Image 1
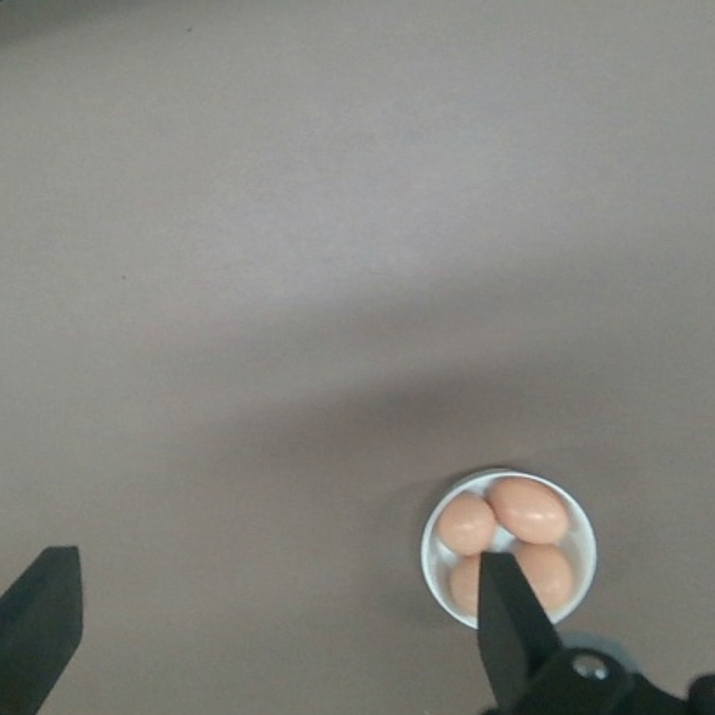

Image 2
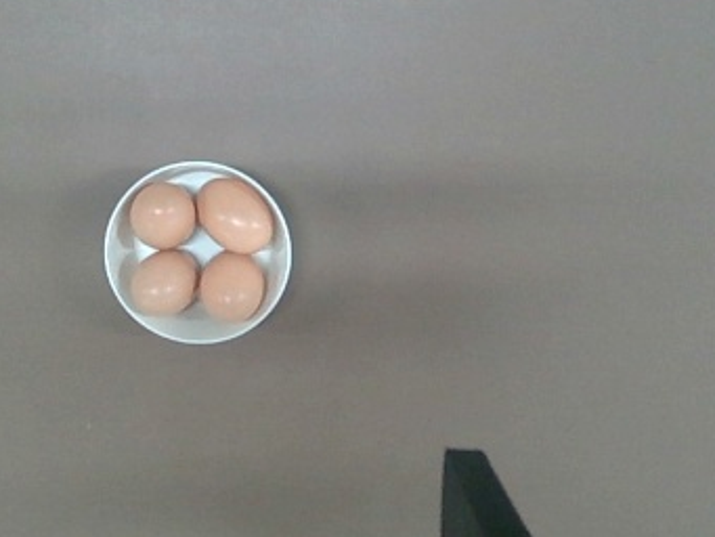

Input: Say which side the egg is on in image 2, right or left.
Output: left
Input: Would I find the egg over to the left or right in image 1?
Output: right
